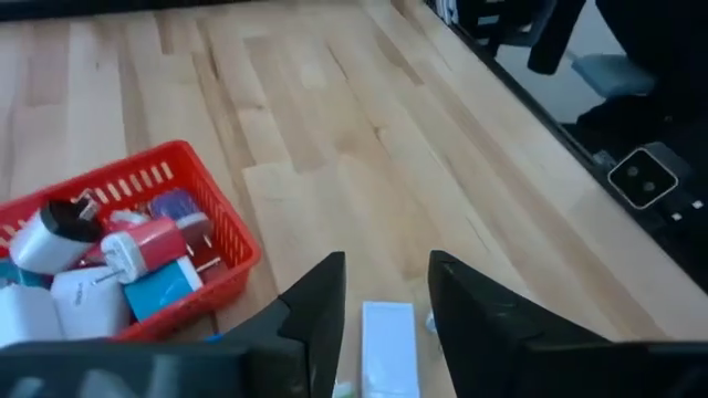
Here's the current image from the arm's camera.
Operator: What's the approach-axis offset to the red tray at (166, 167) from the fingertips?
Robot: Depth-wise, along the approach, the red tray at (166, 167) lies in front of the fingers by 0.147 metres.
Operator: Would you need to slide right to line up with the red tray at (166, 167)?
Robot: Nope.
